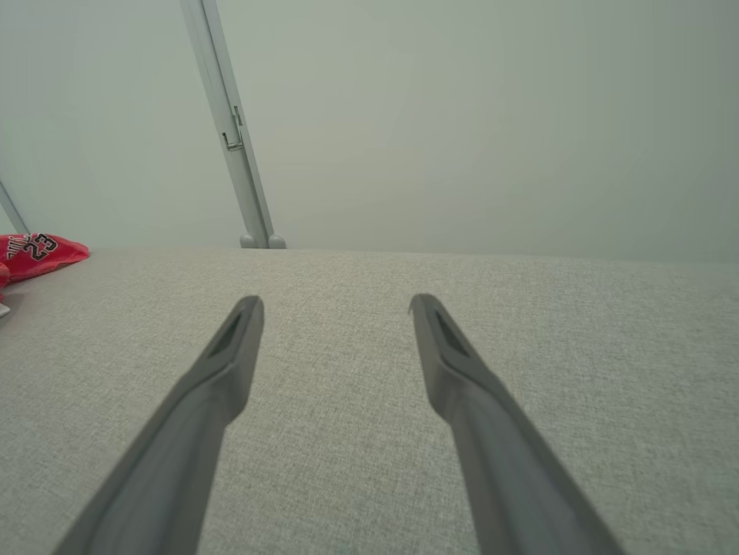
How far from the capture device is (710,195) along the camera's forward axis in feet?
1.578

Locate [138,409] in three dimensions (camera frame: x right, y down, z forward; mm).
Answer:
(-135, 78, 208)

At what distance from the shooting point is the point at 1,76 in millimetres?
766

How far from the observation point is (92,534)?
4.7 centimetres

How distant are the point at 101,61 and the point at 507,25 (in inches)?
28.27

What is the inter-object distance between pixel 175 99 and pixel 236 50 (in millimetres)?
167

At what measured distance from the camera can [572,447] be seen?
169 mm

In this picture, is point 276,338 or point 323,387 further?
point 276,338

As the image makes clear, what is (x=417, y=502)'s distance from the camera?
154mm

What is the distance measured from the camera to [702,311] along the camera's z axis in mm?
243

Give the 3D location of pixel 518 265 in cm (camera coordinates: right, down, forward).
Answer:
(11.9, -0.9, 32.0)

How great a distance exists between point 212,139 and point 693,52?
0.686m

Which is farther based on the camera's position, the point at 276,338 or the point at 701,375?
the point at 276,338

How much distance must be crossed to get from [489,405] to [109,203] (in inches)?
41.23

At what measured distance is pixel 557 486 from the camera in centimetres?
6.2

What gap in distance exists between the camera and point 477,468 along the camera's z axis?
0.070 m

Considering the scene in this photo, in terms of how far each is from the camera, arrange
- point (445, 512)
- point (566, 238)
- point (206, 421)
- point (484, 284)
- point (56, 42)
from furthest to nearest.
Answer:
point (56, 42), point (566, 238), point (484, 284), point (445, 512), point (206, 421)

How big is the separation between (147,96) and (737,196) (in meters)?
0.908

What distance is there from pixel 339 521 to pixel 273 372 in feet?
0.314

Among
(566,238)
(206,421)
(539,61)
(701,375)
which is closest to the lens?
(206,421)

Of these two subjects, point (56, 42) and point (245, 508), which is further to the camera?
point (56, 42)

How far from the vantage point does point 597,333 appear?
0.233 m

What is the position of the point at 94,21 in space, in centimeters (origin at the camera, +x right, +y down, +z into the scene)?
(-50.3, -47.3, 62.8)
